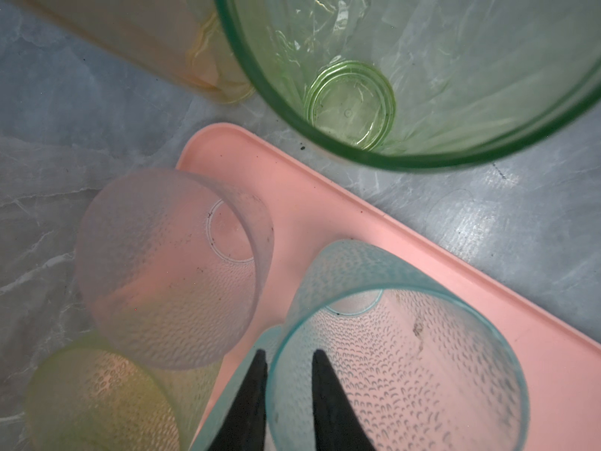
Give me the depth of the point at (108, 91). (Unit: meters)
0.189 meters.
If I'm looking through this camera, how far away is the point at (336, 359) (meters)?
About 0.142 meters from the camera.
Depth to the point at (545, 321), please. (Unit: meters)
0.189 meters or so.
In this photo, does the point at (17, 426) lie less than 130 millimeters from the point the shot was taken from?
no
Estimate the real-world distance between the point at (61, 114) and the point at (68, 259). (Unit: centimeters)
11.4 centimeters or so.
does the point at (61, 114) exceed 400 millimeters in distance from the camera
no
